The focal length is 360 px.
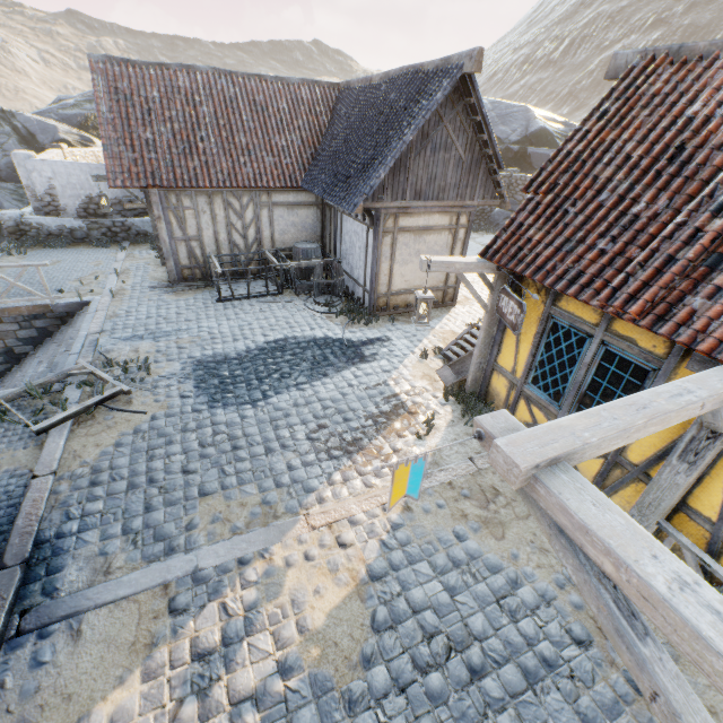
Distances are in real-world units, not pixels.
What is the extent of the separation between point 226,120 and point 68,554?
12192 millimetres

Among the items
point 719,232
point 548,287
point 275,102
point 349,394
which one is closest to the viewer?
point 719,232

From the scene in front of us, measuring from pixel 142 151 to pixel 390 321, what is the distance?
854cm

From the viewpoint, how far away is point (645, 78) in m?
5.29

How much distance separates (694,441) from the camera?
379 cm

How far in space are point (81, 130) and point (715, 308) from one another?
33957 mm

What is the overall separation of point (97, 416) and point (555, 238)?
8148mm

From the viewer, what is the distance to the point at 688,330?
144 inches

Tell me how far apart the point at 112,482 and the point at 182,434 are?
121 cm

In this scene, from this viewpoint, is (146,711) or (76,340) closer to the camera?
(146,711)

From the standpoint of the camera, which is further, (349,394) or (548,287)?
(349,394)

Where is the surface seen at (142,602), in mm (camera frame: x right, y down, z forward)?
(-2447, 2700, 4047)

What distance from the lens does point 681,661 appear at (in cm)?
385

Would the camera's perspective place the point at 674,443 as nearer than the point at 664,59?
Yes

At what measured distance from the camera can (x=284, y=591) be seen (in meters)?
4.22

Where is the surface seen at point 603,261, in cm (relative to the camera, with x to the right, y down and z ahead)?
(309, -127, 461)

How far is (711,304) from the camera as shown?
3.70m

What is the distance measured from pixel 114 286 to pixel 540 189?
1204cm

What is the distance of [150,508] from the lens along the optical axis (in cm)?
502

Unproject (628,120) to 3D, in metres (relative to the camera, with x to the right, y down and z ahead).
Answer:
(3.85, -3.47, 5.20)

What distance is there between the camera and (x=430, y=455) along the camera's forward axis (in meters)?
6.14

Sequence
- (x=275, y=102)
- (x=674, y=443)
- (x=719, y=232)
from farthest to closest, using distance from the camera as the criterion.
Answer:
(x=275, y=102) > (x=674, y=443) > (x=719, y=232)

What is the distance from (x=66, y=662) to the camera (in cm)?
357
